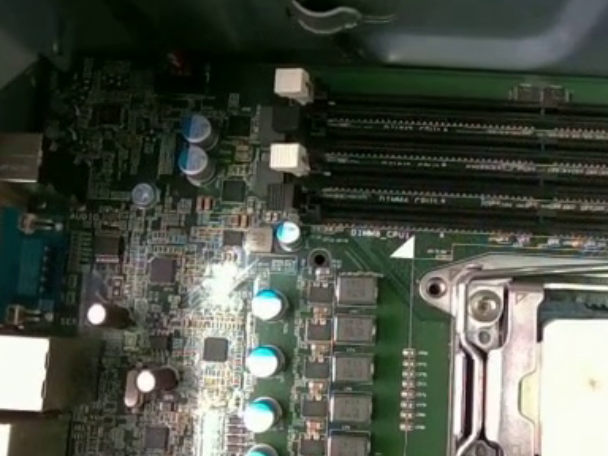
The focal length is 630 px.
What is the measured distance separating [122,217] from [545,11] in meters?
0.12

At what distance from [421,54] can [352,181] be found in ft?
0.14

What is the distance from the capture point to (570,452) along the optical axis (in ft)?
0.49

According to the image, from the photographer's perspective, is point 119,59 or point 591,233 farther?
point 119,59

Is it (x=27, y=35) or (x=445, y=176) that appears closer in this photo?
(x=27, y=35)

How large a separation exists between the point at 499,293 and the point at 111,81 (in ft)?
0.41

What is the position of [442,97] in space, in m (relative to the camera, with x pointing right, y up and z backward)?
(0.039, 0.036, -0.173)

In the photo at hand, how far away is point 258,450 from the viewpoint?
0.519 feet

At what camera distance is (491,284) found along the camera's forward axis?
0.16 m

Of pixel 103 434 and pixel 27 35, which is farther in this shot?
pixel 103 434

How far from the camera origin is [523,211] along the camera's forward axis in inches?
6.57

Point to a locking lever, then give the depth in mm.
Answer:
[583,273], 161 mm

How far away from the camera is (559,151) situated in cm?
16.9

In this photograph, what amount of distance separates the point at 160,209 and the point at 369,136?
0.06 metres

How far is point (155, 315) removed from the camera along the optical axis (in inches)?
6.88

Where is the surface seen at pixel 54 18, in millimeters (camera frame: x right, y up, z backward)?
(-53, 45, -144)

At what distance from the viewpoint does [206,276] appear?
0.575 ft

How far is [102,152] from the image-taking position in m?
0.19
